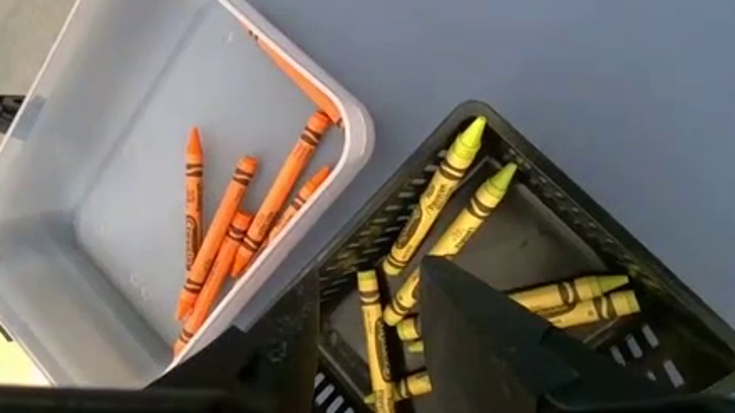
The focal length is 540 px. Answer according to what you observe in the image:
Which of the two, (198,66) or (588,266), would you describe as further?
(198,66)

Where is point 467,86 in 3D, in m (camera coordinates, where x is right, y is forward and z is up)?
(0.040, 0.225, 0.049)

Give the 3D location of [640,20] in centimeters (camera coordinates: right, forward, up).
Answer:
(9.7, 20.4, 6.7)

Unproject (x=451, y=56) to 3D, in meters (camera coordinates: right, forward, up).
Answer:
(0.033, 0.225, 0.062)

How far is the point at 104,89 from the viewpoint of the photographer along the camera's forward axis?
0.245 meters

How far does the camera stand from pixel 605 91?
21.1cm

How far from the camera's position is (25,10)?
1.344 metres

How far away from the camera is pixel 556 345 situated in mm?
73

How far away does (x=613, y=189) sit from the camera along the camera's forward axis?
215 millimetres

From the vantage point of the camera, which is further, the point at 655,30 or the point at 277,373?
the point at 655,30

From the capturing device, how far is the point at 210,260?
10.26 inches

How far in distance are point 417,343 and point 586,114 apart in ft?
0.383

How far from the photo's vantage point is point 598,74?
8.28 inches

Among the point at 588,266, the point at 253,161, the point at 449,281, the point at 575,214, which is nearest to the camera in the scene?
the point at 449,281

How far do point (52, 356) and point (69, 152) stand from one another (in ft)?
0.326

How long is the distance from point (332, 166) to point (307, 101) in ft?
0.106

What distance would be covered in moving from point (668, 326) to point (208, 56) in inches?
8.67

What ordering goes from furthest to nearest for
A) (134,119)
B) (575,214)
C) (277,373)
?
(134,119) > (575,214) > (277,373)

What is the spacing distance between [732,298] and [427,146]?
0.125 meters

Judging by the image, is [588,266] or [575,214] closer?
[575,214]

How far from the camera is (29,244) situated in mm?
270

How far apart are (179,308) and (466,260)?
0.143 meters

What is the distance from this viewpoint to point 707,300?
0.211 metres
